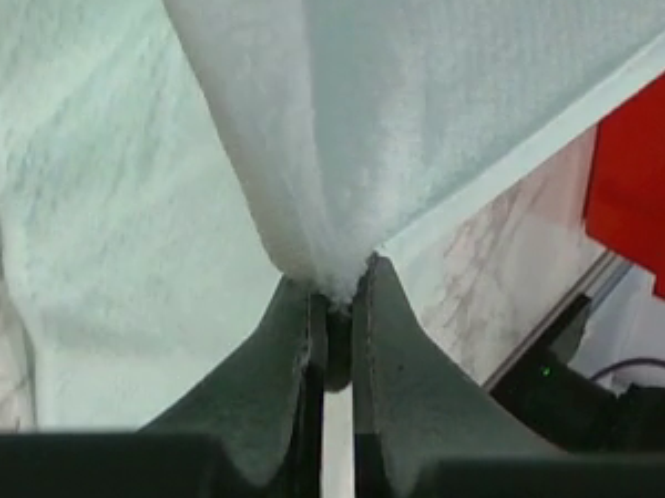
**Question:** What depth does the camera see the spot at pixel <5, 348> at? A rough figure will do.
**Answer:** Approx. 238 mm.

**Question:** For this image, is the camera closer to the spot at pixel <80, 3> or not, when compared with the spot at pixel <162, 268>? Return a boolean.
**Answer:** True

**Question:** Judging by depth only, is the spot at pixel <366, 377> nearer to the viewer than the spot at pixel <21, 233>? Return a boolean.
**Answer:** True

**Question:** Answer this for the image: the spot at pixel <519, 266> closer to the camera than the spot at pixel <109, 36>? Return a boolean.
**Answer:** False

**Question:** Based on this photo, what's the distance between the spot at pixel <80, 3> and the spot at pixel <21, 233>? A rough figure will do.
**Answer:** Approx. 61 mm.

